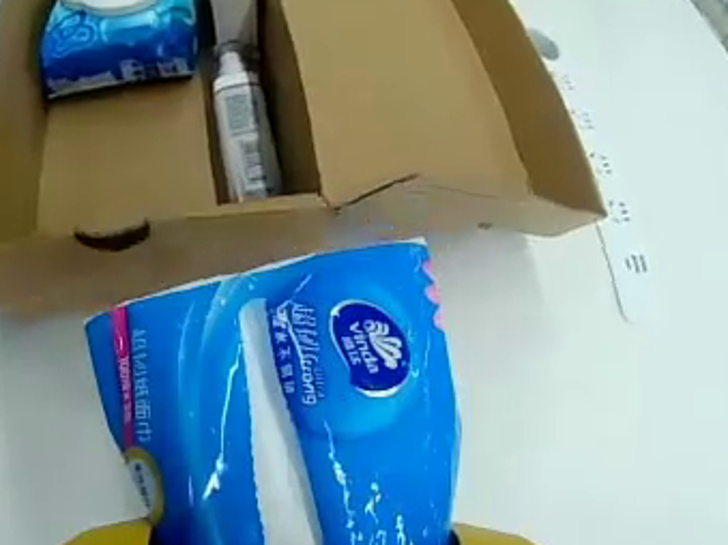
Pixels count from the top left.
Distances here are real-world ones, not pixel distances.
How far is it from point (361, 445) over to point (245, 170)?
16.3 cm
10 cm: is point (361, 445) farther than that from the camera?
Nope
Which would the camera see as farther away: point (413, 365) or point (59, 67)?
Point (59, 67)
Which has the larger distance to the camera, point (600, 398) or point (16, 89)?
Point (600, 398)
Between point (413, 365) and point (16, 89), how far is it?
25.0 cm
